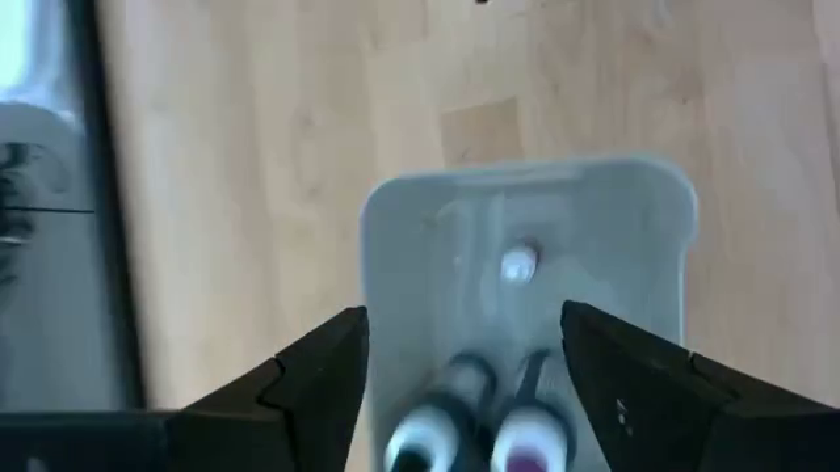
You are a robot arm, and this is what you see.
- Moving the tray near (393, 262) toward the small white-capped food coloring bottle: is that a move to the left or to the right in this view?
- right
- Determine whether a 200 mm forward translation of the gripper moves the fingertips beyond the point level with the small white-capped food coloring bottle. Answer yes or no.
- yes
